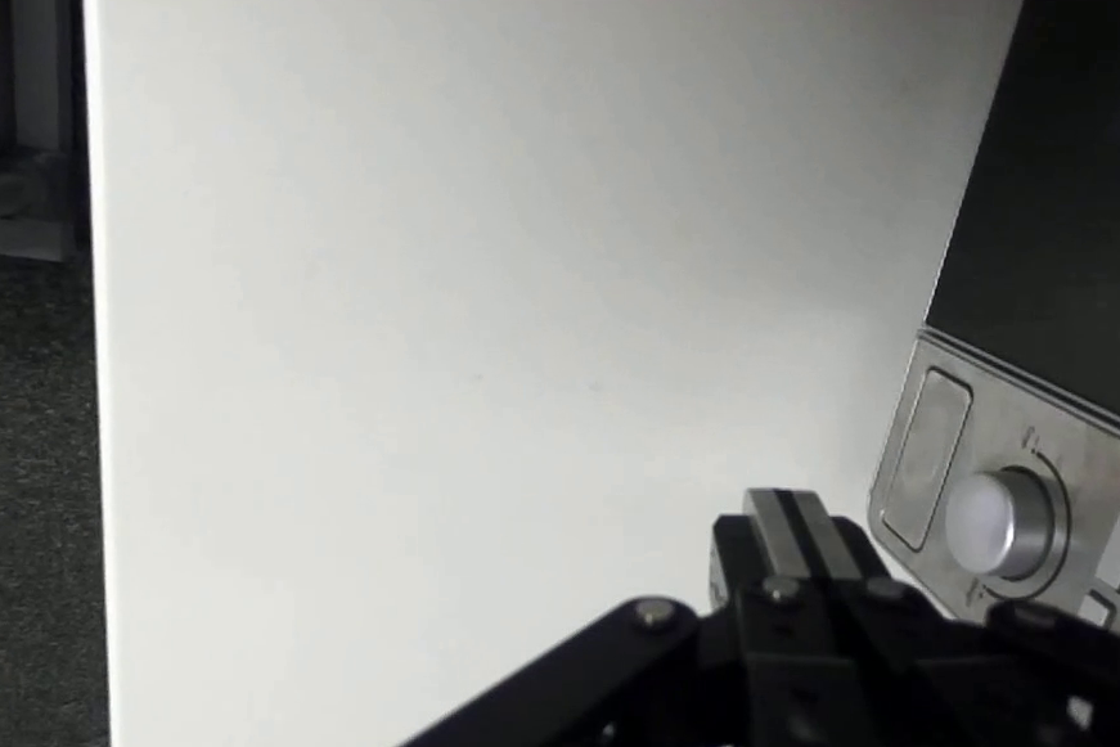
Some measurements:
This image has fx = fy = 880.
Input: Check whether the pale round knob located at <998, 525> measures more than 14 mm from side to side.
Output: yes
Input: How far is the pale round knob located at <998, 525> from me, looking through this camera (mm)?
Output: 248 mm
